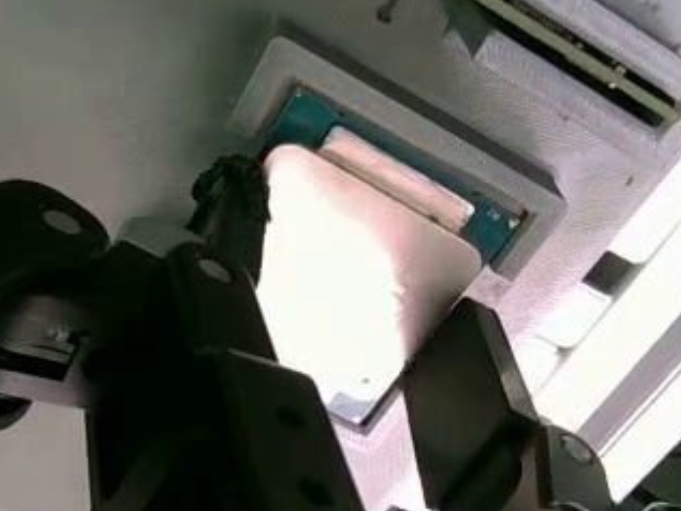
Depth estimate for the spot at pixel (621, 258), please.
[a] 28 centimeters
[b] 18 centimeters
b

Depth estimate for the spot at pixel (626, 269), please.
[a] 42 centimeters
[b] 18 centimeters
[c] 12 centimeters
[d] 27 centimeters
b

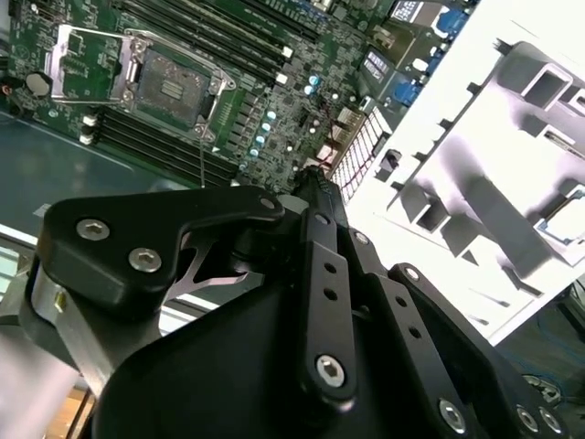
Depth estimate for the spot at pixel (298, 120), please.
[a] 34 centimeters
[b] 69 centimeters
a

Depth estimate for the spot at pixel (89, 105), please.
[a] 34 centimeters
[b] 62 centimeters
a

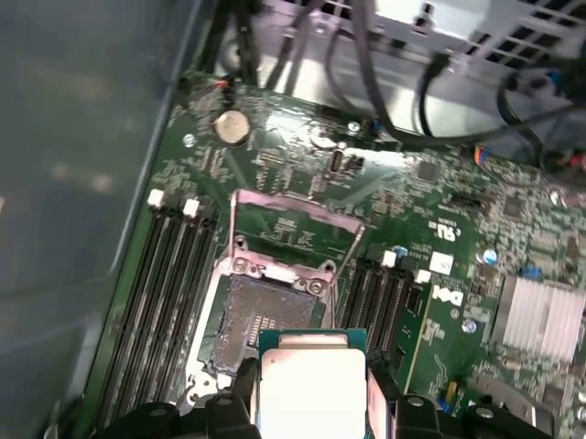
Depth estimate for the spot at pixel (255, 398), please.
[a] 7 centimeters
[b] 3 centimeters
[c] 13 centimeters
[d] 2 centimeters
c

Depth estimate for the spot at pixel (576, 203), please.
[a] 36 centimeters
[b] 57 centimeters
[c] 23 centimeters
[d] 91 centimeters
c

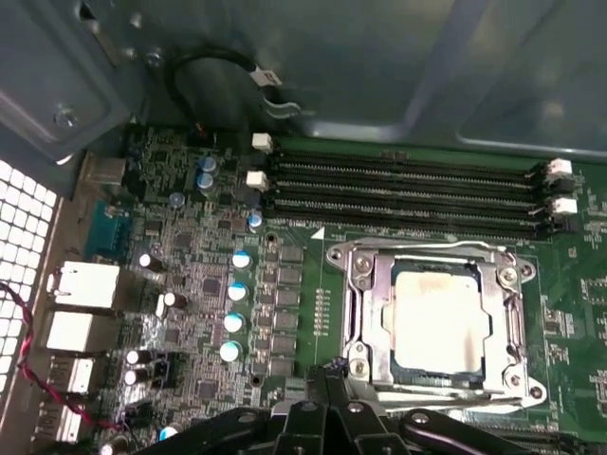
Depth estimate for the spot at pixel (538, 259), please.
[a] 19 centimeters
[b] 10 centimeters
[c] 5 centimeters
a

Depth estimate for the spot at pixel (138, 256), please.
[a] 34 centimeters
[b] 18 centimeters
b

